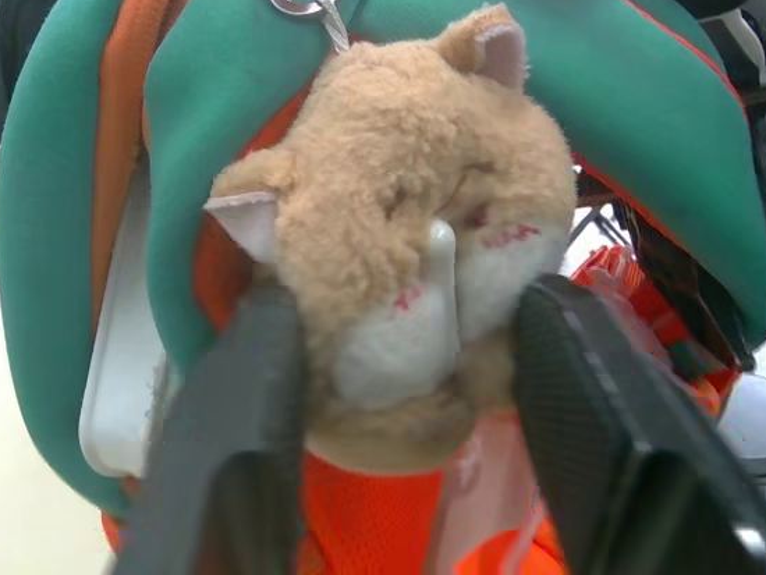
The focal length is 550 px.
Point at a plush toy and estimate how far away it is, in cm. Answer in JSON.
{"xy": [414, 198], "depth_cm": 8.4}
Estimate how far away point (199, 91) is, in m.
0.095
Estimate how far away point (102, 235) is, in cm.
10.9
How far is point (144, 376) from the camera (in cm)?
10.8
